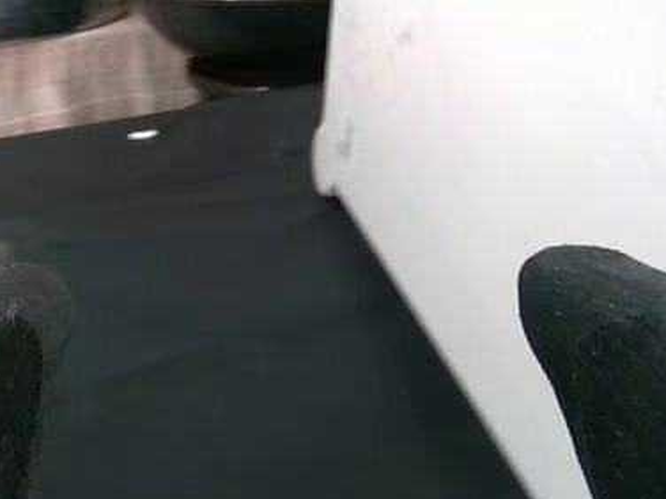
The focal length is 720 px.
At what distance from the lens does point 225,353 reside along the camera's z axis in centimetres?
35.7

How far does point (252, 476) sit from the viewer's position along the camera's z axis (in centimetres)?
29.3

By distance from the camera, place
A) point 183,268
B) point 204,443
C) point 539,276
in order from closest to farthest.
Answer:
point 539,276, point 204,443, point 183,268

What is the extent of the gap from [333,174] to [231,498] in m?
0.257

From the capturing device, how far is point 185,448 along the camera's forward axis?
0.305 m

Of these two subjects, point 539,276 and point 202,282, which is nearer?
point 539,276

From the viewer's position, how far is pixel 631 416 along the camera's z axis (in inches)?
3.25

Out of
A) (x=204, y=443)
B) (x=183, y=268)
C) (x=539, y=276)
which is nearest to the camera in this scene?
(x=539, y=276)

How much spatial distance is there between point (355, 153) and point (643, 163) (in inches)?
10.10

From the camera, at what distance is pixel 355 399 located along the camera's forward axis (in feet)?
1.086

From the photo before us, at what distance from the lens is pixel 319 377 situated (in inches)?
13.48

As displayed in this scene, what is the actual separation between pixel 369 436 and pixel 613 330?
0.236m

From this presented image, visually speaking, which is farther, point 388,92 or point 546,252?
point 388,92

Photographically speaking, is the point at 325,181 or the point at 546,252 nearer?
the point at 546,252

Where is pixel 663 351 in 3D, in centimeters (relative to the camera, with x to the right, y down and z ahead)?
(3.3, 1.0, 7.8)

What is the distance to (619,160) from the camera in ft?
0.695

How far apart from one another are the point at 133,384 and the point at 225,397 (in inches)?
1.79

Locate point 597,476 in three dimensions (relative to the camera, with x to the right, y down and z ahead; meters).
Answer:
(0.030, 0.026, 0.089)

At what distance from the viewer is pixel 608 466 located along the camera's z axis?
0.087 metres

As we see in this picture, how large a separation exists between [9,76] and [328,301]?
79.8 centimetres

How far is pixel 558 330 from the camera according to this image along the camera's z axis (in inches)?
3.79

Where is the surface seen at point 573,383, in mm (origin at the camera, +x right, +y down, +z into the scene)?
(29, 16, 93)
